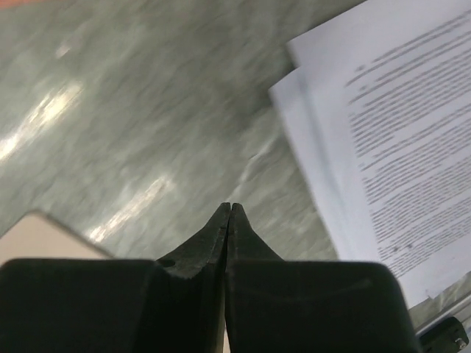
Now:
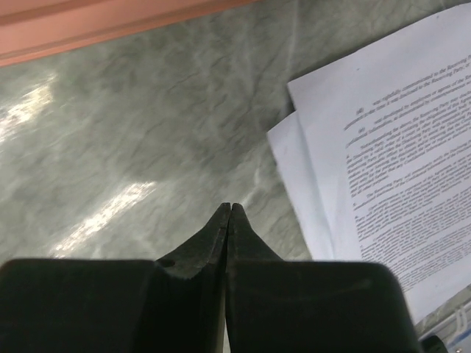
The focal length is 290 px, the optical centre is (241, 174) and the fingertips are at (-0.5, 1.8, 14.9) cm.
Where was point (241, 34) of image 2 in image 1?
out of view
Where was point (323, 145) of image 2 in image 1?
[327, 101]
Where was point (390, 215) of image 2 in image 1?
[399, 178]
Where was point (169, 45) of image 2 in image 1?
out of view
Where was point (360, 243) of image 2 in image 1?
[370, 207]
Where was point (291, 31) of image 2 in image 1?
out of view
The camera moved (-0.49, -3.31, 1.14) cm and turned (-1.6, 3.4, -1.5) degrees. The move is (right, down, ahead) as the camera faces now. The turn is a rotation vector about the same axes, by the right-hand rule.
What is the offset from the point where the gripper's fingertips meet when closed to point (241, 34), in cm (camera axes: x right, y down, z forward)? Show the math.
Match in image 1: out of view, so can't triangulate
Depth by eye ~ 13.9 cm
Right of the camera = (x - centre x) * depth / focal length = (241 - 241) * 13.9 / 290 = 0.0 cm
Down from the camera = (y - centre y) * depth / focal length = (34 - 174) * 13.9 / 290 = -6.7 cm
Offset = (right, down, depth) - fingertips = (0.0, -6.7, 13.9) - (-0.5, 1.8, 14.9) = (0.5, -8.5, -1.0) cm
Between the fingers? no
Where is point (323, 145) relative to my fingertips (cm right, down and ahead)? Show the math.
Match in image 1: (327, 101)
Lens distortion: small
Without the rotation = (327, 101) rotated by (1.6, -3.4, 1.5) degrees = (311, 96)
Disparity in y = 96 - 145 = -49 px
Pixels from centre = 96 - 174 = -78 px
Depth = (focal length * move down - pixels from centre * move ahead) / disparity = (290 * (-3.31) - (-78) * 1.14) / (-49) = (-959.9 - (-88.92)) / (-49) = -870.98 / (-49) = 17.8 cm
Right of the camera = (x - centre x) * depth / focal length = (323 - 241) * 17.8 / 290 = 5.0 cm
Down from the camera = (y - centre y) * depth / focal length = (145 - 174) * 17.8 / 290 = -1.8 cm
Offset = (right, down, depth) - fingertips = (5.0, -1.8, 17.8) - (-0.5, 1.8, 14.9) = (5.5, -3.6, 2.9) cm
Between the fingers? no
